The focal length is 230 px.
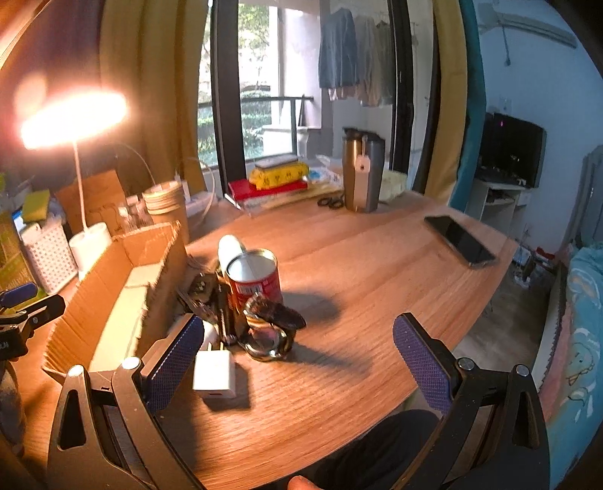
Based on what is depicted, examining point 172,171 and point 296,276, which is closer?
point 296,276

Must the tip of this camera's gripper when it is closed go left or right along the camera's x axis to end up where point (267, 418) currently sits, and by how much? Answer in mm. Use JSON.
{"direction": "left", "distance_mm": 26}

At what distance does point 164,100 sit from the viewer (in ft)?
1.29

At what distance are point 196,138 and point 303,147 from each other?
6.427 ft

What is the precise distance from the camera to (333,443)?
0.13 m

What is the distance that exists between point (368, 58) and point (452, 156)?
36.95 inches

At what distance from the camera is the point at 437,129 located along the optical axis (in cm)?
85.9

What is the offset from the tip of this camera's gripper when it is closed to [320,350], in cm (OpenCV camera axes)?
(2.1, 6.6, 8.4)

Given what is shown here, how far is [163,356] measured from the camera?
0.07m

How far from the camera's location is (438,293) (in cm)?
26.0

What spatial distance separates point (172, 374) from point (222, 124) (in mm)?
668

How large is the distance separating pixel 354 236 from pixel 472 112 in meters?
0.94

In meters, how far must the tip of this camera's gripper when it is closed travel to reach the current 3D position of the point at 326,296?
0.15

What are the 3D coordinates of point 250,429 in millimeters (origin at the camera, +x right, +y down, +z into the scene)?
(-38, 149, 143)

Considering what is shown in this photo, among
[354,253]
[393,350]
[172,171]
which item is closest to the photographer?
[393,350]

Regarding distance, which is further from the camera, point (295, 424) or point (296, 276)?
point (296, 276)

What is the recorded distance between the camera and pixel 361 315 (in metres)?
0.25

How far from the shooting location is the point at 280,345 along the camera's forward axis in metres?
0.21

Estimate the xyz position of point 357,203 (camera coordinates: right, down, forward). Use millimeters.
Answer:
(120, -86, 451)

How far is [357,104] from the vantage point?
215.3 centimetres

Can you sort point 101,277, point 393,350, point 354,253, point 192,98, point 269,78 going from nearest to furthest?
point 393,350 → point 101,277 → point 354,253 → point 192,98 → point 269,78

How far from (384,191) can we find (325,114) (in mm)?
2026

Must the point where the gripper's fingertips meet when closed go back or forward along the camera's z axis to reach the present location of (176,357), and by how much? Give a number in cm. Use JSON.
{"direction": "back", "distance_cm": 5.3}

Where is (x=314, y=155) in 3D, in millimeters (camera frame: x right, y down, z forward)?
(173, -944, 2279)

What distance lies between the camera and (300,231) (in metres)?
0.42

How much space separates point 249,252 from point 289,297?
7.4cm

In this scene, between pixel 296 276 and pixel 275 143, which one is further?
pixel 275 143
